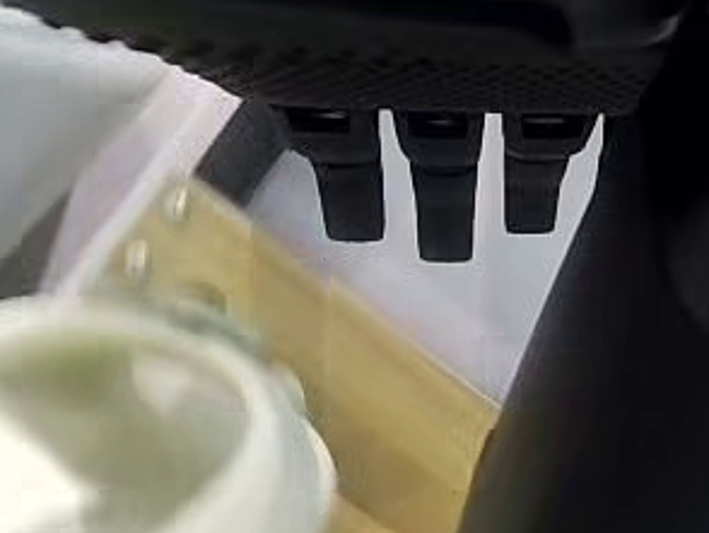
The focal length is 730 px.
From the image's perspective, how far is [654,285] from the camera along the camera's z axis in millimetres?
57

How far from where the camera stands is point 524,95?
0.243 ft

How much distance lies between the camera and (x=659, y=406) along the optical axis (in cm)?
5.9

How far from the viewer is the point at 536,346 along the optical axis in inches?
2.95

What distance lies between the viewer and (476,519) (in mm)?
85

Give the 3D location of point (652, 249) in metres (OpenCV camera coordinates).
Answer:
(0.024, -0.001, 0.057)

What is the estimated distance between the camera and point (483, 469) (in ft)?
0.28

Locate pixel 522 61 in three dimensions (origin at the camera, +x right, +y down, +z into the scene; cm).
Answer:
(1.5, -1.9, 6.5)

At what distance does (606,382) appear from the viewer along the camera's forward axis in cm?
6.3

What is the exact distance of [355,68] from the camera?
0.239 ft

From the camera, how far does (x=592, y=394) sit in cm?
6.5

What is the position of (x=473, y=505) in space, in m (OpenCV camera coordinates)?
(0.014, 0.028, 0.087)
